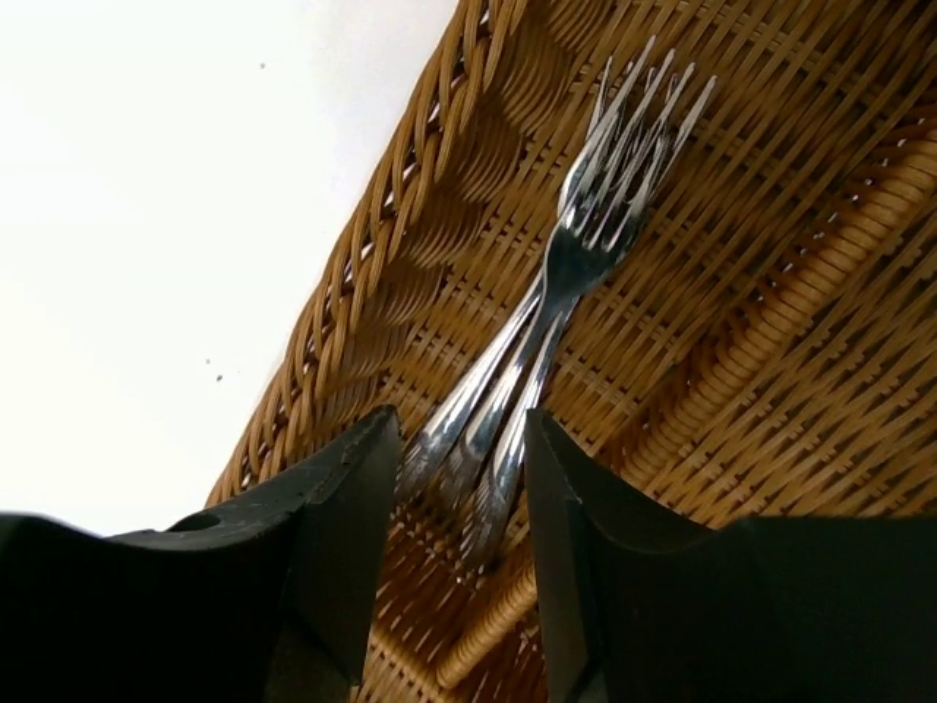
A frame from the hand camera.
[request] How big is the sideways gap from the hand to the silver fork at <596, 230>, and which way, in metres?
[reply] 0.041 metres to the right.
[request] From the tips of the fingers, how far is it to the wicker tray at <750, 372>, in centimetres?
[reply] 7.1 centimetres.
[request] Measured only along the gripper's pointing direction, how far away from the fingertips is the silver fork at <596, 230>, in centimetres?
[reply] 6.1 centimetres.
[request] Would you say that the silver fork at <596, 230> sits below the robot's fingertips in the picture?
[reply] No.
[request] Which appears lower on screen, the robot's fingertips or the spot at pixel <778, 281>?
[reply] The robot's fingertips.
